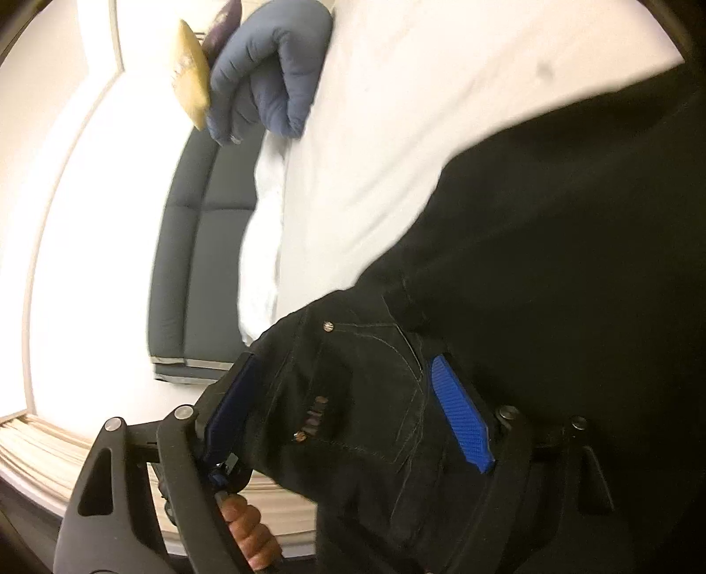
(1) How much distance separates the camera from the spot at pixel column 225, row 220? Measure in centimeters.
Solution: 153
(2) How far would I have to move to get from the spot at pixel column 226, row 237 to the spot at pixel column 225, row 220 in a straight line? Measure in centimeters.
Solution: 11
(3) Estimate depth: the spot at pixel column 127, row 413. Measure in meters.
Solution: 1.24
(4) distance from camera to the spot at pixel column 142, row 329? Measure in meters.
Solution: 1.36
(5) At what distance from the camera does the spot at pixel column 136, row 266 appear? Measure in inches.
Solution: 54
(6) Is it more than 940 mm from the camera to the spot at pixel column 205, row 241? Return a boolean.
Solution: true
